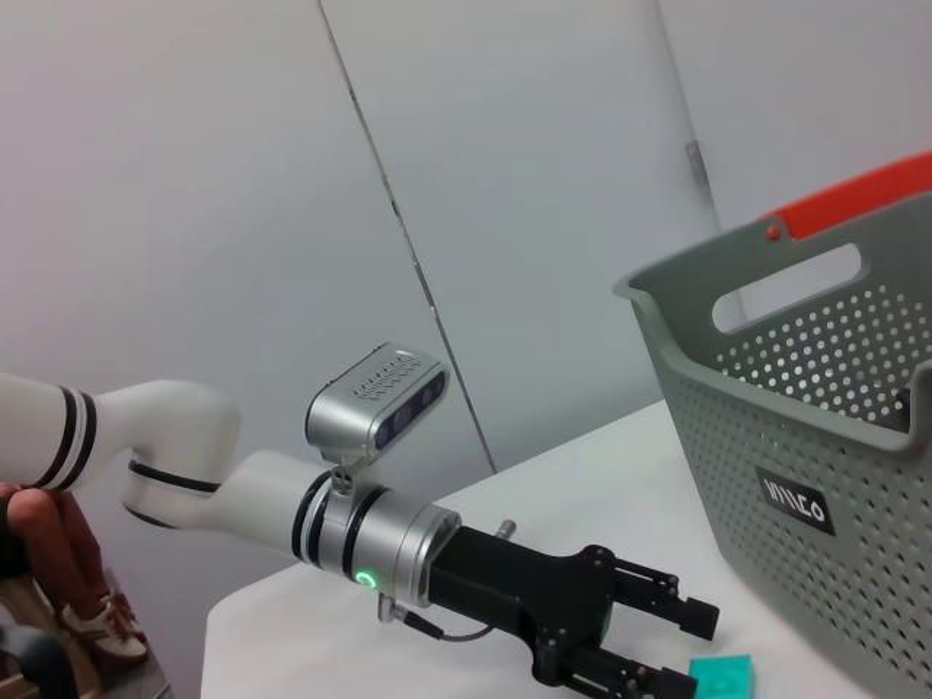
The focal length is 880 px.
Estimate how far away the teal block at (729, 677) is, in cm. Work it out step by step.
Physical span ≈ 3.1 cm
Opposite edges: (692, 677), (752, 677)
Span in the image = 752 - 692 = 60 px
Distance = focal length * physical span / span in the image = 880 * 3.1 / 60 = 45.5 cm
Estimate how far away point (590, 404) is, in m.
0.951
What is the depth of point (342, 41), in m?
0.824
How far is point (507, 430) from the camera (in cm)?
94.5
